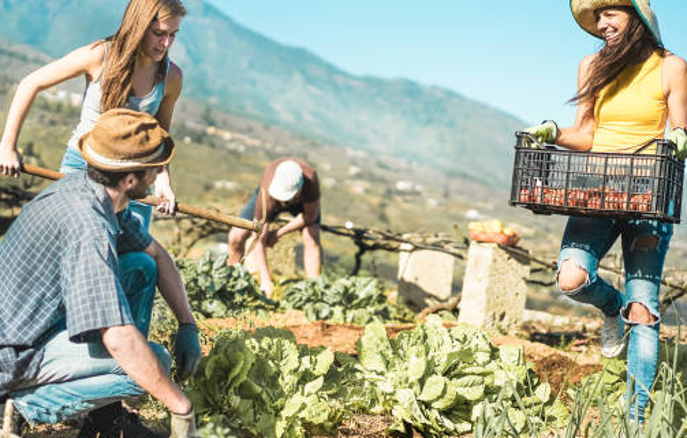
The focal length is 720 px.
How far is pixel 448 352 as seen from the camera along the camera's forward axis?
3664 millimetres

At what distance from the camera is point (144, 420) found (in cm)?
341

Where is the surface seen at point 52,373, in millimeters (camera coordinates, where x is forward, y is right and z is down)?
(2664, -1086, 576)

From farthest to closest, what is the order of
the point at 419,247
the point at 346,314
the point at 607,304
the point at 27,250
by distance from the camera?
the point at 419,247
the point at 346,314
the point at 607,304
the point at 27,250

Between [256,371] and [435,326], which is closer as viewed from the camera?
[256,371]

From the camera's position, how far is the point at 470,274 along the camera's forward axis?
6746 mm

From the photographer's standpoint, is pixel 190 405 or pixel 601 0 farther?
pixel 601 0

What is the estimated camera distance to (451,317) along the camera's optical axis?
7.16 m

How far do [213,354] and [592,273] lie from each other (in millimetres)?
1835

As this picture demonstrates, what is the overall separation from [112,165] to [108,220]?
200mm

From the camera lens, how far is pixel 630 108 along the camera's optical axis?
345 cm

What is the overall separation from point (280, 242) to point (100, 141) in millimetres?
6788

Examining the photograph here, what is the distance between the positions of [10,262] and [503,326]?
16.5 ft

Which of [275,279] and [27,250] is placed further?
[275,279]

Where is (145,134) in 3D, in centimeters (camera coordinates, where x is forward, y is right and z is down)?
(266, -74, -32)

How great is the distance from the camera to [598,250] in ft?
11.7

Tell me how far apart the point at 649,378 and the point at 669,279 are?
13.1 feet

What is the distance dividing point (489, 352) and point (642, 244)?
981mm

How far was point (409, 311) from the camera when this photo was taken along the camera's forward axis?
7.58 metres

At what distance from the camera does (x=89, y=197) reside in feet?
8.49

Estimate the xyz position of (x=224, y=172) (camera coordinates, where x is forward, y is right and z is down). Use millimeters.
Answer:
(48133, -7979, -3115)

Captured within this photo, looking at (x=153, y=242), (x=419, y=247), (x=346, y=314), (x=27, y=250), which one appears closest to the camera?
(x=27, y=250)

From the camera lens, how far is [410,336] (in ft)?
12.8
